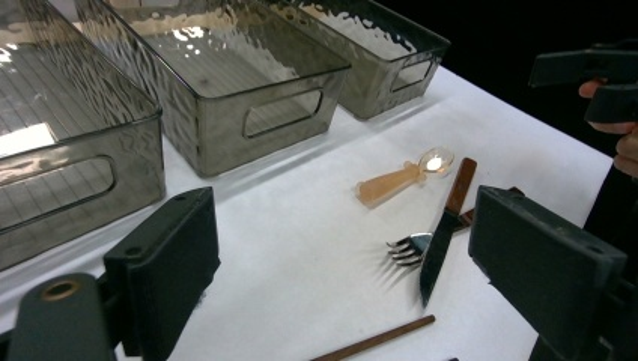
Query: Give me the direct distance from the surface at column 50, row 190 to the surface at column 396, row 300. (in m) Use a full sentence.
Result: As the crow flies, the surface at column 50, row 190 to the surface at column 396, row 300 is 0.250 meters.
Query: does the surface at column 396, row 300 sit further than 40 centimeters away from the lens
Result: no
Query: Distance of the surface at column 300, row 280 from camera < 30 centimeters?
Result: yes
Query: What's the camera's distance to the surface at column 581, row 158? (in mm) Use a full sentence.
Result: The distance from the camera to the surface at column 581, row 158 is 445 millimeters.
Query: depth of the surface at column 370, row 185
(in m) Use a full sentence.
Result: From where the picture was taken, the surface at column 370, row 185 is about 0.290 meters away.
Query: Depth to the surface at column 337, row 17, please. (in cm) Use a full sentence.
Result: The distance between the lens and the surface at column 337, row 17 is 52.2 centimeters.
